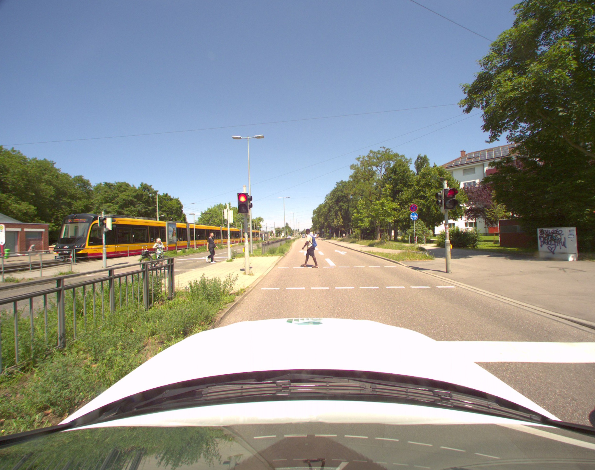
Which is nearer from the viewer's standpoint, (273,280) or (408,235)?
(273,280)

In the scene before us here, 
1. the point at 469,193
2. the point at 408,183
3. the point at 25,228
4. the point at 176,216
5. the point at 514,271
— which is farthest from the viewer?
the point at 176,216

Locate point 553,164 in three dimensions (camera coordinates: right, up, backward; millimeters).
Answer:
(11901, 3207, -10509)

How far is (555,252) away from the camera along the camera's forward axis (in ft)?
31.9

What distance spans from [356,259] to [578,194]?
10107 millimetres

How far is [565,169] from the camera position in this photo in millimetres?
11053

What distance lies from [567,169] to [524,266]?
7.35 m

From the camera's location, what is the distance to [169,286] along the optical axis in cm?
484

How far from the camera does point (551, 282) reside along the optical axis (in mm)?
5982

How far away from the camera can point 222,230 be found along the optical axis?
39363mm

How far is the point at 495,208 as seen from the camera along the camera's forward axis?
21725 millimetres

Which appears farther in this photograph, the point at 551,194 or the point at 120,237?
the point at 120,237

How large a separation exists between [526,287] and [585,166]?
34.8 feet

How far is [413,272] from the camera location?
8.53m

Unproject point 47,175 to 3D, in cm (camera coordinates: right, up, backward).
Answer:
(-6597, 1485, -5783)

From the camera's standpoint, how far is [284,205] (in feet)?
140

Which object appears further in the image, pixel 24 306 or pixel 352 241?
pixel 352 241

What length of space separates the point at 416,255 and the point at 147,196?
201ft

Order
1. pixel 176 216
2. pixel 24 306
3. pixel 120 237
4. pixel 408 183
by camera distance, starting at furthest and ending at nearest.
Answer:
pixel 176 216
pixel 408 183
pixel 120 237
pixel 24 306

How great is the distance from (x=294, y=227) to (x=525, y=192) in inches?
2424

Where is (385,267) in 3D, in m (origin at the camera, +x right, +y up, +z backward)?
(3.67, -1.49, -9.76)

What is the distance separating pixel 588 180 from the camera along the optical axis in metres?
9.79

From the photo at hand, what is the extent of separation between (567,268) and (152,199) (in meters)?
66.8
